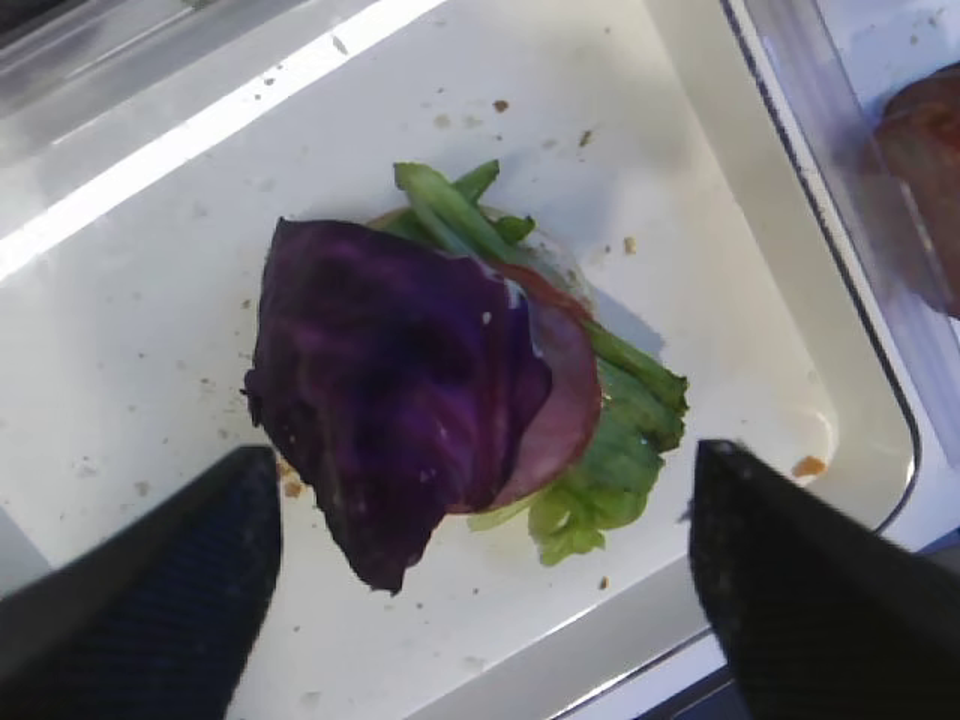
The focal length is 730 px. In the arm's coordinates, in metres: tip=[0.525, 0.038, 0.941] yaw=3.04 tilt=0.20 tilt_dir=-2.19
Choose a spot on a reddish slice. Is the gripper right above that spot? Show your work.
Reddish slice: pixel (569, 399)
Spot straight below the gripper: (462, 406)
Error right in the picture ≈ 0.026 m
Error up in the picture ≈ 0.000 m
Picture right, in the arm's axes = (cos(yaw), sin(yaw)) = (cos(3.04), sin(3.04)) = (-0.995, 0.101)
Picture up, in the arm's axes = (-sin(yaw), cos(yaw)) = (-0.101, -0.995)
Move = error right · picture right + error up · picture up = 0.026 · (-0.995, 0.101) + 0.000 · (-0.101, -0.995) = (-0.026, 0.003) m
Target = tip + move = (0.525, 0.038) + (-0.026, 0.003) = (0.499, 0.041) m
Distance to move = √((-0.026)² + 0.003²) = 0.026 m
Lined up (within 0.02 m)? 0.026 ≥ 0.02, so no
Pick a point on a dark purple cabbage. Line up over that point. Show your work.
Dark purple cabbage: pixel (389, 375)
Spot straight below the gripper: (462, 406)
Error right in the picture ≈ -0.016 m
Error up in the picture ≈ 0.007 m
Picture right, in the arm's axes = (cos(yaw), sin(yaw)) = (cos(3.04), sin(3.04)) = (-0.995, 0.101)
Picture up, in the arm's axes = (-sin(yaw), cos(yaw)) = (-0.101, -0.995)
Move = error right · picture right + error up · picture up = -0.016 · (-0.995, 0.101) + 0.007 · (-0.101, -0.995) = (0.015, -0.009) m
Target = tip + move = (0.525, 0.038) + (0.015, -0.009) = (0.540, 0.029) m
Distance to move = √(0.015² + (-0.009)²) = 0.017 m
Lined up before moving (within 0.02 m)? 0.017 < 0.02, so yes
